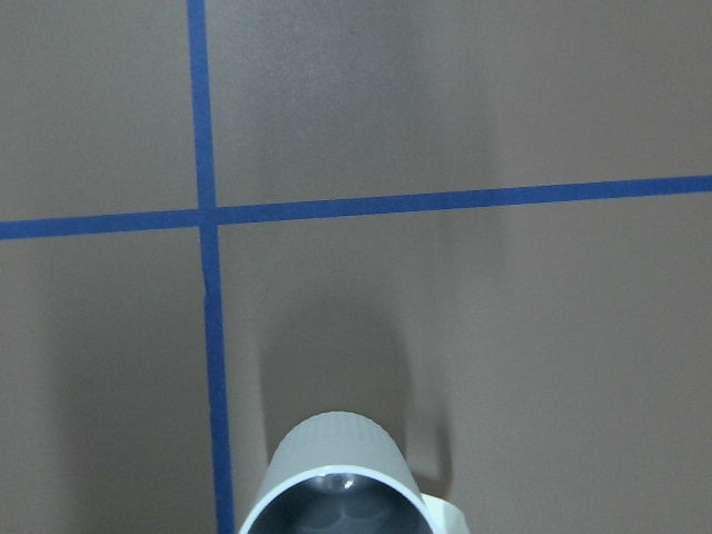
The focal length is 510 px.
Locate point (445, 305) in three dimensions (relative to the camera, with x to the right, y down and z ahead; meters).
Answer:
(0.052, 0.024, 0.303)

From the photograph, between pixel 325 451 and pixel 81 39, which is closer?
pixel 325 451

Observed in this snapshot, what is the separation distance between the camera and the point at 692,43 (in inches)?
12.37

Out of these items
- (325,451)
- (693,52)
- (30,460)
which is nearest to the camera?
(325,451)

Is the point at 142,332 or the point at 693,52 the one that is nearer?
the point at 142,332

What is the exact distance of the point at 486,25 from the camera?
308 mm

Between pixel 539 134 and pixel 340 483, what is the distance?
0.236m

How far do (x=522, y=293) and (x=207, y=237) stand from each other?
18.7cm

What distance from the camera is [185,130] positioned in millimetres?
297

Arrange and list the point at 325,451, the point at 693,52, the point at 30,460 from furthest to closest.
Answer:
1. the point at 693,52
2. the point at 30,460
3. the point at 325,451

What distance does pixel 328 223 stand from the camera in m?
0.300

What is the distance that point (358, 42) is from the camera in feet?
0.995

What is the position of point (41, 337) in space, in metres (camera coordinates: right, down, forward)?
(-0.178, 0.041, 0.290)

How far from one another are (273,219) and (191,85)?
9.1cm

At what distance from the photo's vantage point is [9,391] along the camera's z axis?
28.8 centimetres

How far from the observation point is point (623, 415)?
1.007 feet

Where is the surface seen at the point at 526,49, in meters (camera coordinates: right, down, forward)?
(0.102, -0.130, 0.309)

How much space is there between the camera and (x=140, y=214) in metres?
0.294

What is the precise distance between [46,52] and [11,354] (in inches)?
6.80

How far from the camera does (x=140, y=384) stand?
292 mm

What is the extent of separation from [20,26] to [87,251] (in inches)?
5.33

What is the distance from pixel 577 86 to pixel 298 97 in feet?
0.550
